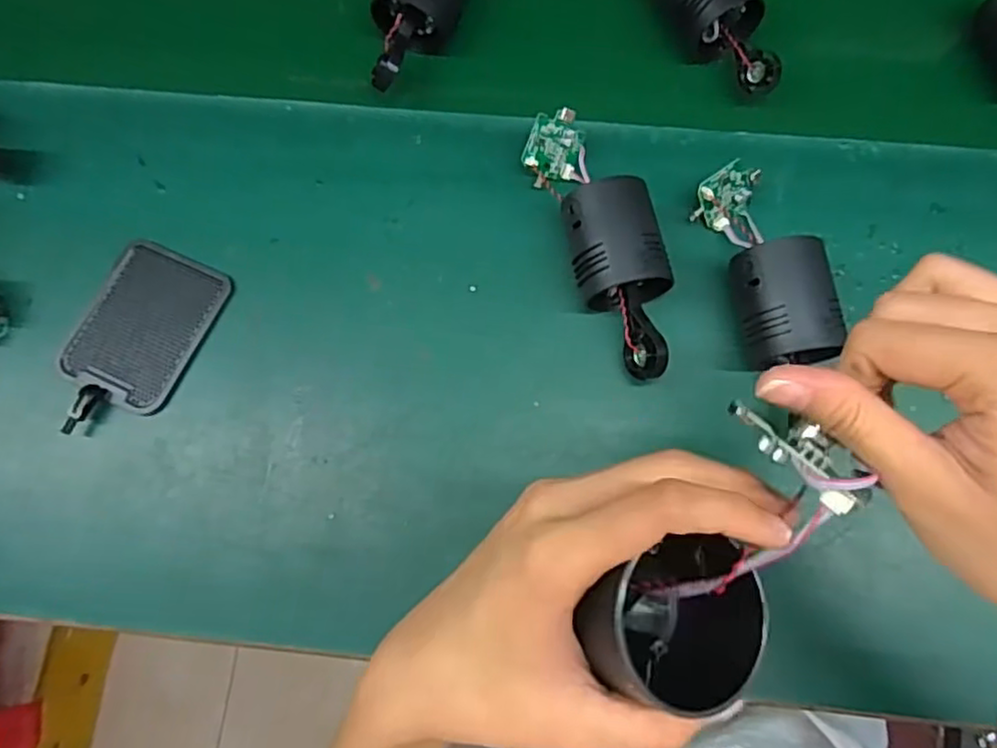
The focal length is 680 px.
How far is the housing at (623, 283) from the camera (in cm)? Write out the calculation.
Endpoints: (596, 180), (654, 380)
True size ≈ 12.3 cm
Apparent size = √((654 − 596)² + (380 − 180)²) = 208 px
Depth = focal length × true size ÷ apparent size = 680 × 12.3 ÷ 208 = 40.2 cm
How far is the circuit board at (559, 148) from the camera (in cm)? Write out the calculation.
Endpoints: (564, 106), (564, 182)
True size ≈ 4.9 cm
Apparent size = 182 − 106 = 76 px
Depth = focal length × true size ÷ apparent size = 680 × 4.9 ÷ 76 = 43.8 cm
